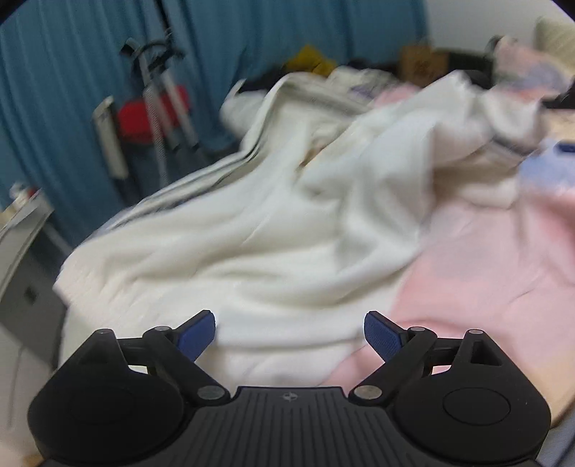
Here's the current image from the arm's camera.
Query: the depth at pixel (218, 141), in meters? A rough figure will do.
Result: 1.32 m
Query: What's the camera depth reading for pixel (123, 416), in meters? A rough figure will do.
Result: 0.04 m
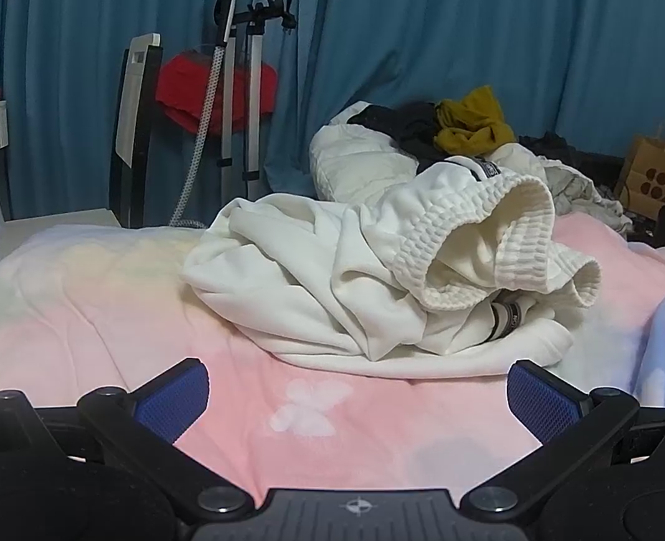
Query: the depth at the chair located at (134, 130), in meters? A rough figure will do.
Result: 1.06 m
Query: What's the camera depth reading for the pastel bedspread located at (75, 317), in meters? A rough figure will do.
Result: 0.38 m
